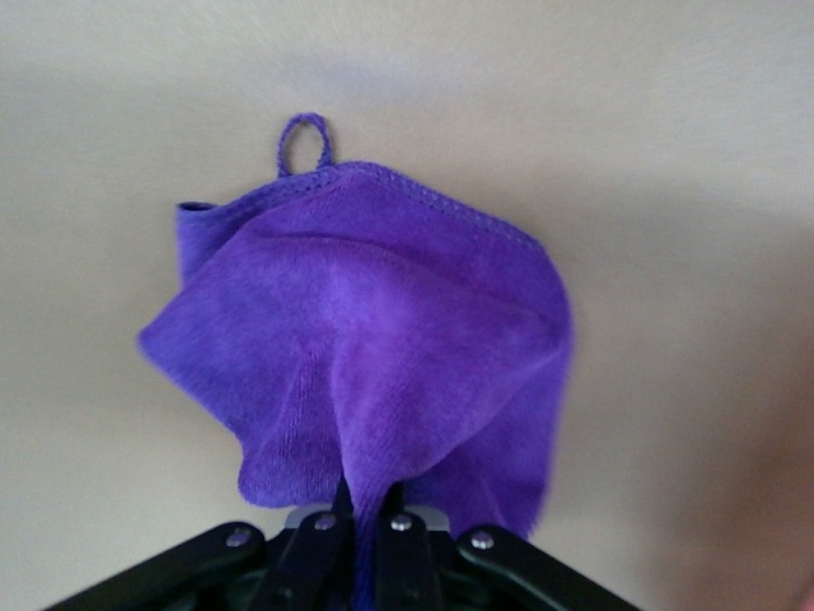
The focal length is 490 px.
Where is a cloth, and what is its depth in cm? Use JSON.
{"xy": [369, 371], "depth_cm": 15.0}
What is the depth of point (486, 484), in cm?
17.5
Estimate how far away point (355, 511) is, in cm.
12.6
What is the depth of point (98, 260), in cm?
18.5
